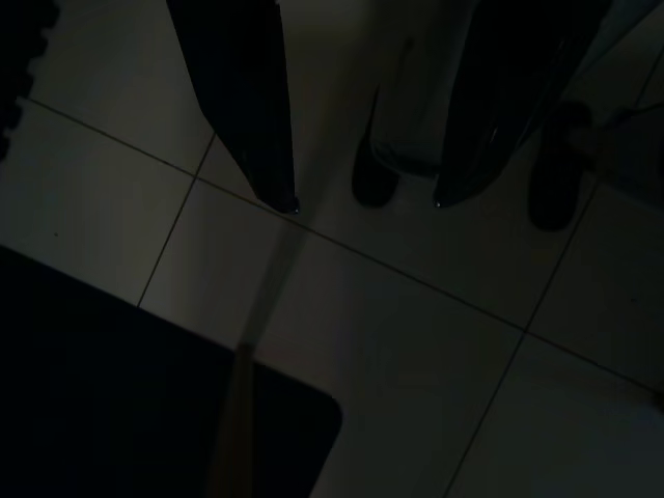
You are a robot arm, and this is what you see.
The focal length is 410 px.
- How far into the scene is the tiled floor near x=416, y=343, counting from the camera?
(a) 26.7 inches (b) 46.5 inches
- a
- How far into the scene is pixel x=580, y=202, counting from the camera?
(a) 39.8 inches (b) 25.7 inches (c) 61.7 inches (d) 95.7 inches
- b
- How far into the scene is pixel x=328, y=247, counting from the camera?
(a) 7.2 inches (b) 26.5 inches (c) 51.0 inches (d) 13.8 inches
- b
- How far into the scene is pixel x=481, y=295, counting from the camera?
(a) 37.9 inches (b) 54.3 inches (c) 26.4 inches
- c
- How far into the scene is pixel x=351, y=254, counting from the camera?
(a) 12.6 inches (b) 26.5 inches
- b
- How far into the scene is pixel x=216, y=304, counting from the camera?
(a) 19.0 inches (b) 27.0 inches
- b
